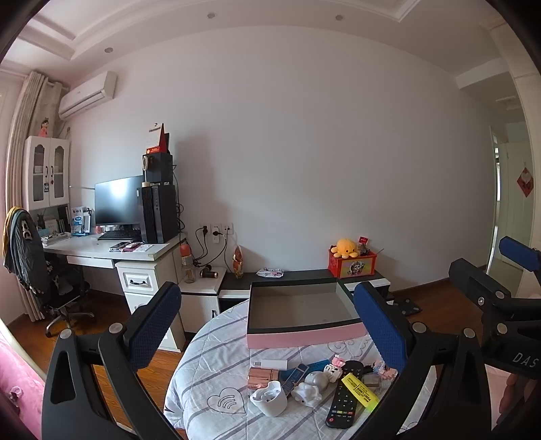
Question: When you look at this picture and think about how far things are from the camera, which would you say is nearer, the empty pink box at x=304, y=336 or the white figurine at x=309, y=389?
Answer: white figurine

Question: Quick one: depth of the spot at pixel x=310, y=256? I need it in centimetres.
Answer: 156.5

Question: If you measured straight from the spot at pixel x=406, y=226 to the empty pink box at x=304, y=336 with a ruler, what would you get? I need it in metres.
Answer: 1.649

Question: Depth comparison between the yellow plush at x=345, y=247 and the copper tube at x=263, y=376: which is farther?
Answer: yellow plush

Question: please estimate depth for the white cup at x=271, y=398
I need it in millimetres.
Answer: 253

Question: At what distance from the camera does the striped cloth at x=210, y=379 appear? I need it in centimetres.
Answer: 30.1

